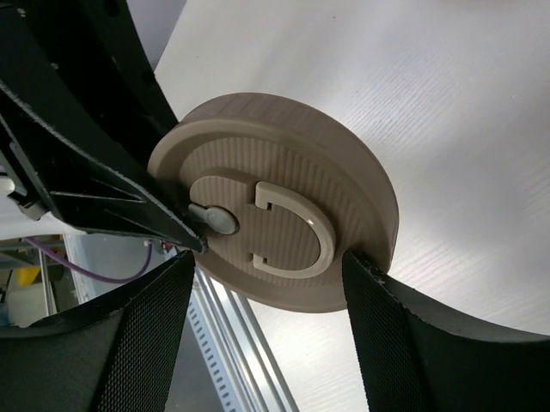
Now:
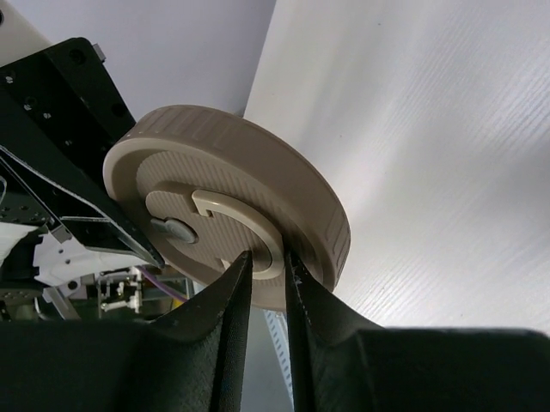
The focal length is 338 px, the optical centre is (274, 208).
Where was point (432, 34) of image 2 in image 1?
[387, 42]
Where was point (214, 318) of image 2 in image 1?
on the gripper
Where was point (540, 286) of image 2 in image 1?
[454, 257]
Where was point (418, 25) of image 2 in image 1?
[373, 29]
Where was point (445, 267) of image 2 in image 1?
hidden
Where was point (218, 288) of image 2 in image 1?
on the gripper
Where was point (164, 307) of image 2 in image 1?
[1, 281]
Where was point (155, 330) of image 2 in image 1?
on the gripper
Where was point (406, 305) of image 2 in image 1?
hidden
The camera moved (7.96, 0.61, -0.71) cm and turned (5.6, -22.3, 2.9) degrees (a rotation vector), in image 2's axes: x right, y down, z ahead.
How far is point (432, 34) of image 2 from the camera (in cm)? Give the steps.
Same point in image 1: (387, 42)
Lens distortion: small
Without the rotation = (387, 42) rotated by (-5.6, 22.3, -2.9) degrees = (544, 38)
Disparity in x = 544 − 432 = 112 px
Pixels from centre = 544 − 274 = 270 px
Depth = (focal length × move right − pixels from centre × move ahead) / disparity = (338 × 7.96 − 270 × (-0.71)) / 112 = (2690.48 − (-191.7)) / 112 = 2882.18 / 112 = 25.7 cm
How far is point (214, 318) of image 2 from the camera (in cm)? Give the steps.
Same point in image 1: it moves with the camera, so can't triangulate
Depth ≈ 7.7 cm
